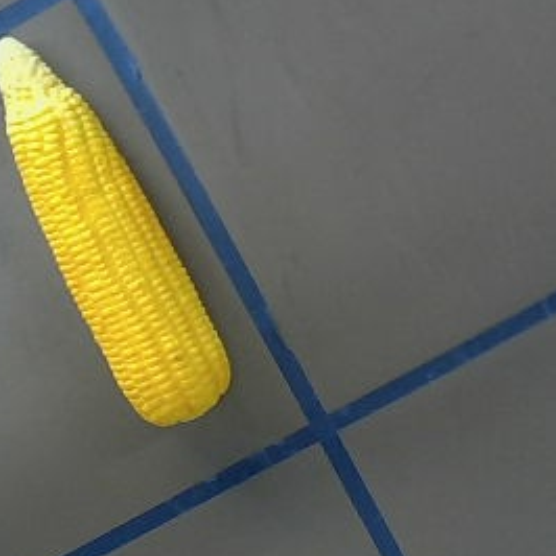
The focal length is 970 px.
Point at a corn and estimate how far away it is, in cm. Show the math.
Position in the image: (136, 297)
Endpoints: (2, 41), (198, 415)
Span in pixels = sqrt((198 - 2)^2 + (415 - 41)^2) = 422 px
True span ≈ 18.3 cm
Depth = focal length * true span / span in pixels = 970 * 18.3 / 422 = 42.1 cm
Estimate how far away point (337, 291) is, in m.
0.462
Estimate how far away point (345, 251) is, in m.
0.459
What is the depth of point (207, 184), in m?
0.454
